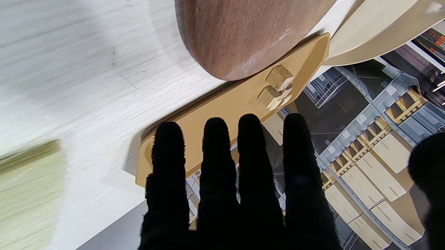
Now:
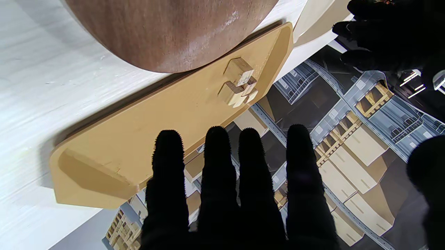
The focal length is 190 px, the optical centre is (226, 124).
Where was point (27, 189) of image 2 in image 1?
[114, 171]
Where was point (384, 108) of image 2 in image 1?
[416, 114]
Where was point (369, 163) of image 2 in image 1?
[398, 171]
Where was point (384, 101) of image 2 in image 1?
[416, 107]
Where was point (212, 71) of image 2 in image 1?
[258, 77]
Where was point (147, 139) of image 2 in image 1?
[200, 136]
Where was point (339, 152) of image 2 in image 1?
[366, 158]
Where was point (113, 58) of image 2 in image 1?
[197, 69]
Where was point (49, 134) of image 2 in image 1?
[141, 127]
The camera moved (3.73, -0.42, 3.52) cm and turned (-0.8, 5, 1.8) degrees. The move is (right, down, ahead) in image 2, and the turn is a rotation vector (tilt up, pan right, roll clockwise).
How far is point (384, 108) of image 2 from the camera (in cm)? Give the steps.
Same point in image 1: (416, 114)
Lens distortion: small
With the camera's turn undone = (416, 114) rotated by (0.8, -5, -1.8) degrees = (385, 107)
Disparity in x = 385 - 384 = 1 px, too small to triangulate
Depth by eye ~ 50.8 cm
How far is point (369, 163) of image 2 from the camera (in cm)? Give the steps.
Same point in image 1: (398, 171)
Lens distortion: small
With the camera's turn undone = (398, 171) rotated by (0.8, -5, -1.8) degrees = (371, 160)
Disparity in y = 160 - 163 = -3 px, too small to triangulate
Depth by eye ~ 50.0 cm
